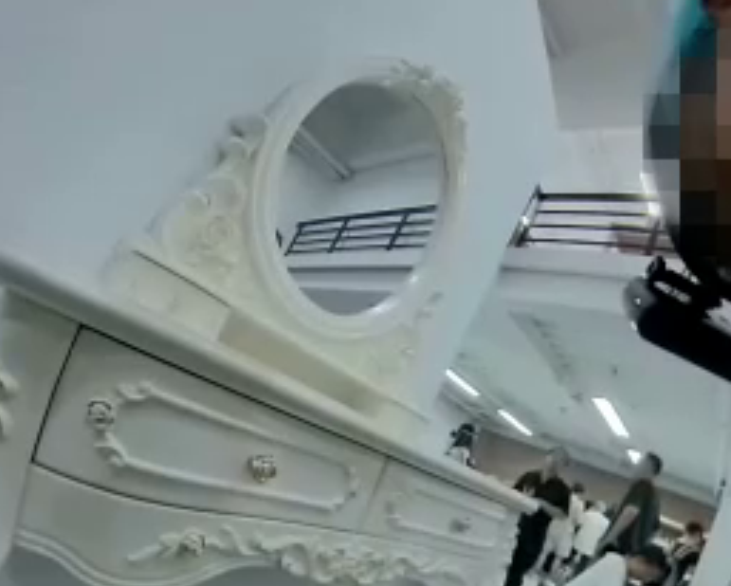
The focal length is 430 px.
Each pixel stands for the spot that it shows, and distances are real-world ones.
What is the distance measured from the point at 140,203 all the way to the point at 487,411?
5.493m

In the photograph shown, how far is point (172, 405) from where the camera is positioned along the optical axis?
37.3cm

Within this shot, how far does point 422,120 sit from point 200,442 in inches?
37.67

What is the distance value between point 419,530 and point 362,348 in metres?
0.471

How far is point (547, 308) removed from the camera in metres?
3.318

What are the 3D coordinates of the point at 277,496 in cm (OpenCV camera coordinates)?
(-10.7, 21.4, 44.7)

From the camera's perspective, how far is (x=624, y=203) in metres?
3.489

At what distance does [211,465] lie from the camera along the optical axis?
0.395 m

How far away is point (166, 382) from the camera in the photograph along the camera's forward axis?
0.372 meters

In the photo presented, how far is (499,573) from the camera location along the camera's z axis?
0.746 meters

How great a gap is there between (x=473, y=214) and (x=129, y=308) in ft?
3.333

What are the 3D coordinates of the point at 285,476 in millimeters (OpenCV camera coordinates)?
(-96, 195, 459)

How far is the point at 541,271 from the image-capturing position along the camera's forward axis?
11.110 feet

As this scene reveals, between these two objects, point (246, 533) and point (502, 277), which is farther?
point (502, 277)

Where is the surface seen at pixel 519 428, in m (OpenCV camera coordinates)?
(2.063, 1.762, 5.418)

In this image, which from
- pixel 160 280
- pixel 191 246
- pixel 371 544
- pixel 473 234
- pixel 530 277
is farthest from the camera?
pixel 530 277

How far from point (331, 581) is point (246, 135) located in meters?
0.749

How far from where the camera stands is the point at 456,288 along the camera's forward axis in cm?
119.5

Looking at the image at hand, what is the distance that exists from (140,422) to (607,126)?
4608 millimetres

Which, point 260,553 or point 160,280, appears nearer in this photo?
point 260,553

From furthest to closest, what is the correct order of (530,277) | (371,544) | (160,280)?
(530,277)
(160,280)
(371,544)

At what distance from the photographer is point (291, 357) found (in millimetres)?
785
